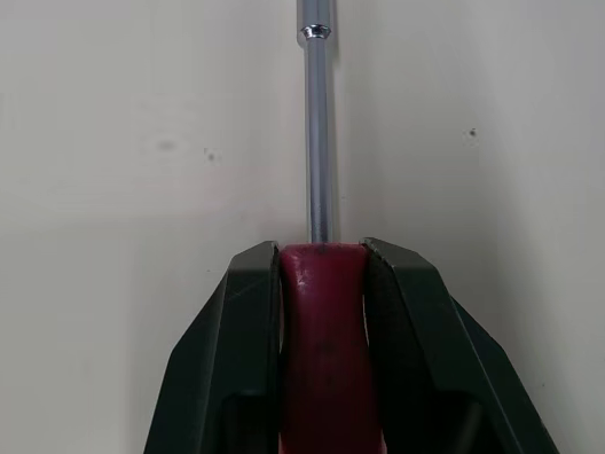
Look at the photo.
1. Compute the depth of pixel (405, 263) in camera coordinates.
8.0 cm
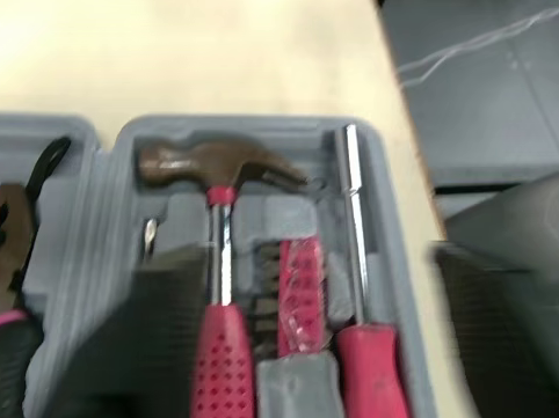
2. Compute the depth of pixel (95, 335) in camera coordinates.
8.2 cm
